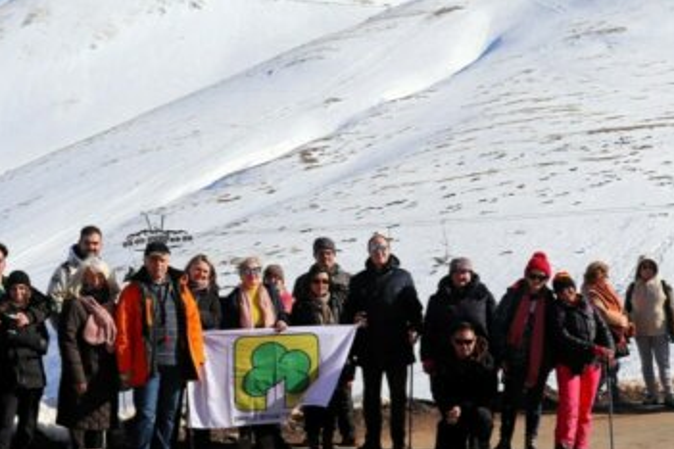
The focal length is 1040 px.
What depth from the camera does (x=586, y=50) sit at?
5649 centimetres

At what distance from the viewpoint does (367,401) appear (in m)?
10.6

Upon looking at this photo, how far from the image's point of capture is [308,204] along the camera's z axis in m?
31.7

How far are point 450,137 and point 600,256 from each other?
1742 cm

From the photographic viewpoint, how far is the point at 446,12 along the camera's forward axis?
3171 inches

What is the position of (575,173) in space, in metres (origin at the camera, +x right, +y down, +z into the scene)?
(6.78, -1.46, 30.54)

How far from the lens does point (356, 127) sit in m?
46.5

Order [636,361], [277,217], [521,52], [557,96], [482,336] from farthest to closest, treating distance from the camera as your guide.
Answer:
[521,52] → [557,96] → [277,217] → [636,361] → [482,336]

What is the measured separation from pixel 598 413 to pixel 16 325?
735cm

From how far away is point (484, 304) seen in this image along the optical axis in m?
10.3

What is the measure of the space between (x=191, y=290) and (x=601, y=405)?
237 inches

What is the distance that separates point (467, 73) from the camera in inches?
2226

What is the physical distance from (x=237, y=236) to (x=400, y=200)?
495 cm

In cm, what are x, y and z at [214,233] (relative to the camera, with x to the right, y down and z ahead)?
(-356, 25, 3009)

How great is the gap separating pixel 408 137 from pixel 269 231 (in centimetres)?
1443

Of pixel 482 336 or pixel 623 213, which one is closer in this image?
pixel 482 336

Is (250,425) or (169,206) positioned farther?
(169,206)

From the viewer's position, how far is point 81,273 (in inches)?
365

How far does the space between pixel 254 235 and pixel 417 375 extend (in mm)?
12630

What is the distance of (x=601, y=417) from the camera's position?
1252 cm

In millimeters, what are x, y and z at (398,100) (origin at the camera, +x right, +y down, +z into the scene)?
(3030, -6159, 52371)

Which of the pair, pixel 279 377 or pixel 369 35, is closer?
pixel 279 377

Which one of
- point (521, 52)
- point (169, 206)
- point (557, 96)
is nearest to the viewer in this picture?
point (169, 206)
